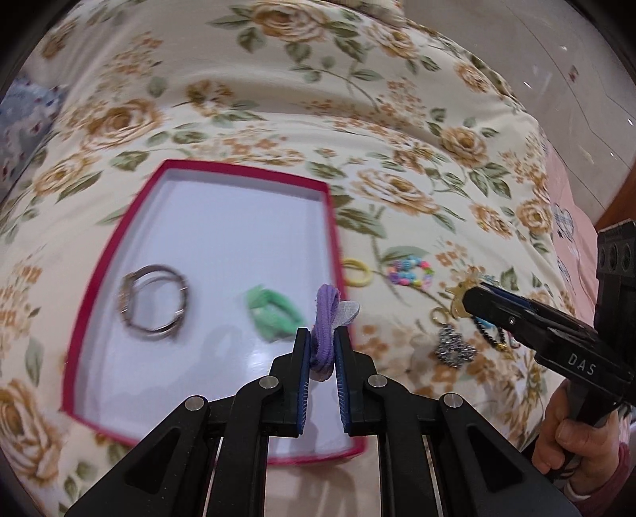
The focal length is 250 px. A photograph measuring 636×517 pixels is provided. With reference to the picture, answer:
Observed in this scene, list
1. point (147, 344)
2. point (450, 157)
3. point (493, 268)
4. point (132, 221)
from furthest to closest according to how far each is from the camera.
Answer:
point (450, 157) > point (493, 268) > point (132, 221) > point (147, 344)

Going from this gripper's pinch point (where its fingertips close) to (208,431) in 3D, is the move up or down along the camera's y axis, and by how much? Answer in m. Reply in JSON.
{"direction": "down", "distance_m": 0.017}

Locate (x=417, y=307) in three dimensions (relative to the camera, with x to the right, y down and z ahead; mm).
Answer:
(103, 38, 248)

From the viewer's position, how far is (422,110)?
0.503 m

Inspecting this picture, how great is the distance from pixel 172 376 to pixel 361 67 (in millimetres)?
638

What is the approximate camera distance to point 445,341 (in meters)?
0.225

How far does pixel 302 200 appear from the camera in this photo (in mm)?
297

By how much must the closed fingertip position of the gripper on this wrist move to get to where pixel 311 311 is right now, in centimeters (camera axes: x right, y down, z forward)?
(-0.9, -0.1, 8.2)

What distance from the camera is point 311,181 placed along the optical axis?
0.292 m

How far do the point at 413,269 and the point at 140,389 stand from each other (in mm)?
304

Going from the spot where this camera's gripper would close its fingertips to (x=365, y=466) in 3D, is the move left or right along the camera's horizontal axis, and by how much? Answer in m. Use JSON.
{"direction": "right", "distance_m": 0.032}

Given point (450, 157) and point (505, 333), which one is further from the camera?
point (450, 157)

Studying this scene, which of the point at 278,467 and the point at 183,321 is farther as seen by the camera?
the point at 183,321

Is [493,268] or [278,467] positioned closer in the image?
[278,467]

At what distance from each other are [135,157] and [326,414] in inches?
17.40

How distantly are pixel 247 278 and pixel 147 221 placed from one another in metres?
0.133

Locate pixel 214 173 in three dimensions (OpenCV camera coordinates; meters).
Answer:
(-0.131, -0.120, 0.262)

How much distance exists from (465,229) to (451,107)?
430 mm

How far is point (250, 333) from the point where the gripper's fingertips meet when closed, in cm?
7.8

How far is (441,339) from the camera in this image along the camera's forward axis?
0.227 m

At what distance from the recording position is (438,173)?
1.650ft

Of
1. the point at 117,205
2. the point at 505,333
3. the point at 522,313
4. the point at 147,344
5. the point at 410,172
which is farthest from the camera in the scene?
the point at 410,172

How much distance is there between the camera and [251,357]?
0.172 metres

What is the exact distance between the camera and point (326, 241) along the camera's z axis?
0.263m

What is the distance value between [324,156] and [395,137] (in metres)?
0.253

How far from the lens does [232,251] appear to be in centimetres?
22.2

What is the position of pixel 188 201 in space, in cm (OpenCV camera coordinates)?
(-15.1, -8.1, 24.1)
